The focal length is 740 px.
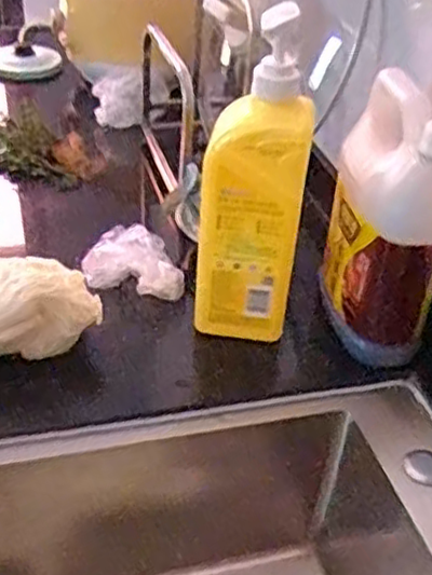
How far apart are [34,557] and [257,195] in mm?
414

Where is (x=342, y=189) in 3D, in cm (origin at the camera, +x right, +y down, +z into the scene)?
(11.3, -8.6, 67.5)

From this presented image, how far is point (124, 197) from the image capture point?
1129 mm

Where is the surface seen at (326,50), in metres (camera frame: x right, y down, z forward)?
(0.146, -0.311, 1.020)

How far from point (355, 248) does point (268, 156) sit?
0.116 meters

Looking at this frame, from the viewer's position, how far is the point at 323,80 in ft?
3.501

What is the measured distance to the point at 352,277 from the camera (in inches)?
26.03

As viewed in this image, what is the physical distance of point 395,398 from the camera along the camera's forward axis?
662 mm

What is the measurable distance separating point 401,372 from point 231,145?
0.262m

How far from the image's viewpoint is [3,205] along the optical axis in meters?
1.312

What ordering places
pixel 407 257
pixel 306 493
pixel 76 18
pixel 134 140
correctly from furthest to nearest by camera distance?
pixel 76 18
pixel 134 140
pixel 306 493
pixel 407 257

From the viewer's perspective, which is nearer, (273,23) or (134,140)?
(273,23)

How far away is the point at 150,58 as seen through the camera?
96.0 cm

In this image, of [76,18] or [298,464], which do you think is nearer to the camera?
[298,464]

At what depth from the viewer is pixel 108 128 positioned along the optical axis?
1066 mm

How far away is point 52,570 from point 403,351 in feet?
1.349

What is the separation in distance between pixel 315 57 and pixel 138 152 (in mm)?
272

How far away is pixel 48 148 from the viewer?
0.990 m

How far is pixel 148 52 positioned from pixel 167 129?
0.138 metres

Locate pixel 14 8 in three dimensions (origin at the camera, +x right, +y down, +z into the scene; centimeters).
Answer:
(-48.2, -66.4, 185.1)

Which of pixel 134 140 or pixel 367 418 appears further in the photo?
pixel 134 140

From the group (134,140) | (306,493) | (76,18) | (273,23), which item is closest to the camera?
(273,23)

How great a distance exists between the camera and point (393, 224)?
23.99 inches
